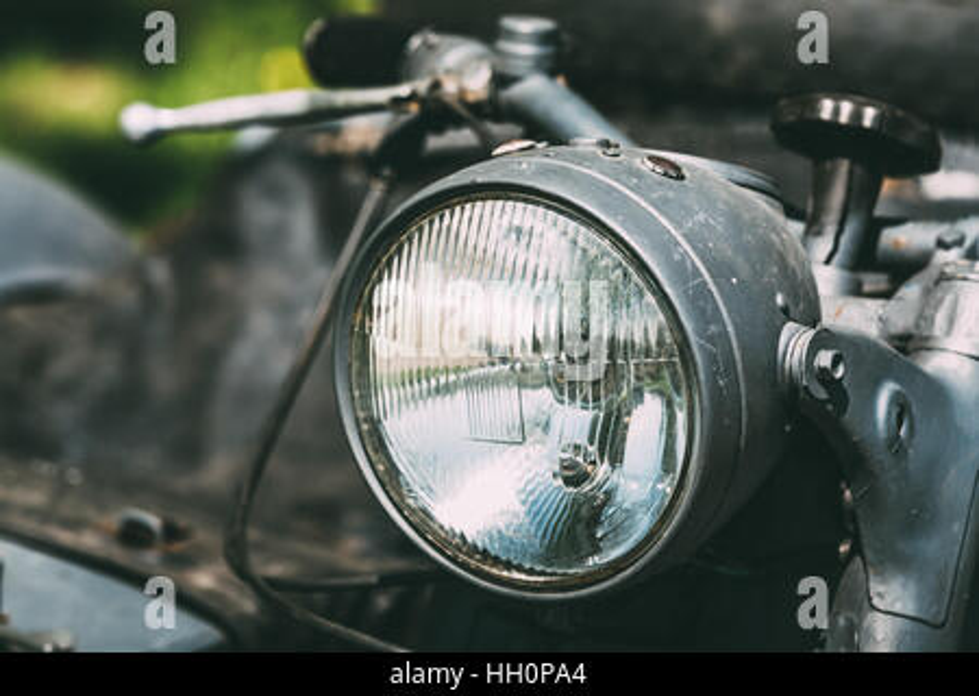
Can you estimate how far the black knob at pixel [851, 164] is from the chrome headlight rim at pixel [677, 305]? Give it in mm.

Around 189 millimeters.

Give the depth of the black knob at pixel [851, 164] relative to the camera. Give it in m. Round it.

1.03 meters or so.

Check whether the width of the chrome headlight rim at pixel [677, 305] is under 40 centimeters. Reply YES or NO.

YES.

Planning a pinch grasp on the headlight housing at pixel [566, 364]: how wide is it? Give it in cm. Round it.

Around 19 centimeters across.

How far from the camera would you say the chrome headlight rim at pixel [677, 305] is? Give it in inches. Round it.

I'd say 35 inches.

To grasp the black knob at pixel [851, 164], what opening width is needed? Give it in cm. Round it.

I'd say 8 centimeters.

